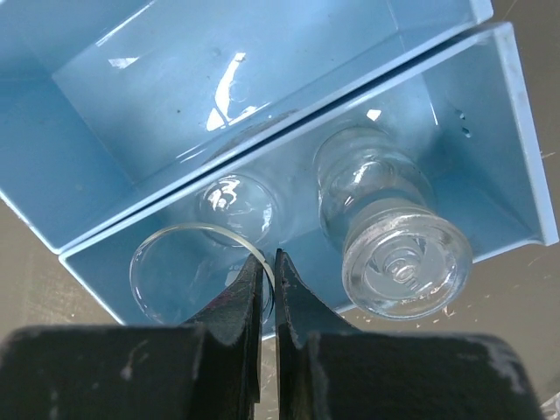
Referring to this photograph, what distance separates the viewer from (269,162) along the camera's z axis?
7.36 inches

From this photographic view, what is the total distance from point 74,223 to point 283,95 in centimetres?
11.2

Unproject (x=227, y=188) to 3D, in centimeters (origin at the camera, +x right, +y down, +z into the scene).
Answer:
(-2.9, -1.4, 19.1)

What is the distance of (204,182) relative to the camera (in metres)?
0.117

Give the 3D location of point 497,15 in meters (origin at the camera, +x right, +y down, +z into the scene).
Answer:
(0.097, -0.088, 0.151)

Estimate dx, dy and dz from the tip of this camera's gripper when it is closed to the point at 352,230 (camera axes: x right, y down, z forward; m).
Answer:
(0.027, -0.015, -0.039)

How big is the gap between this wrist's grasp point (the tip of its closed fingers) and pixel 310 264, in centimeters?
3.3

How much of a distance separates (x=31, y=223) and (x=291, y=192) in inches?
4.76

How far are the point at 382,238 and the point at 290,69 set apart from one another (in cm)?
10.3

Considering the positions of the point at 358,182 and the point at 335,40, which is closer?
the point at 358,182

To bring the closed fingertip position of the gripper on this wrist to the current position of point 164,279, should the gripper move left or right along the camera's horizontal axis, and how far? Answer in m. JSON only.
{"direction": "left", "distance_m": 0.054}

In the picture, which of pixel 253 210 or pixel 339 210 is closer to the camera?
pixel 339 210

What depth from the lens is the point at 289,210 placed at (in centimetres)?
19.8

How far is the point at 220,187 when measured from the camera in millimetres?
191

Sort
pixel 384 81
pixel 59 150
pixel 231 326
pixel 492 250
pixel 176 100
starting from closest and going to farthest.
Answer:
pixel 231 326
pixel 384 81
pixel 492 250
pixel 59 150
pixel 176 100

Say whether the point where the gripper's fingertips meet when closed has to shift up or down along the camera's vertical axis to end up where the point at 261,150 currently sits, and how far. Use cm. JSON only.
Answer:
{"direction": "up", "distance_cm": 4.0}

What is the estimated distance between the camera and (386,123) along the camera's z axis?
0.564 feet

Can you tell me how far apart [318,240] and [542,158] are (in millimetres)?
124

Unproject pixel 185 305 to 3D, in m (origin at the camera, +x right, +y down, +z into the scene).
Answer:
(-0.048, 0.047, 0.175)

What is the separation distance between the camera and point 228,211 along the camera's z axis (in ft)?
0.643

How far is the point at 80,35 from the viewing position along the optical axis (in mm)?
165

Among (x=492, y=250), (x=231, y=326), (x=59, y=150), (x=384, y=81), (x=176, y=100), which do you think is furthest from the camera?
(x=176, y=100)

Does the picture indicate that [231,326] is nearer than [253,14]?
Yes

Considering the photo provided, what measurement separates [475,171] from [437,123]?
0.121 ft

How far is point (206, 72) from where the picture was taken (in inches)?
6.67

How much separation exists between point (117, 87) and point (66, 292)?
150mm

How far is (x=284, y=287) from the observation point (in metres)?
0.102
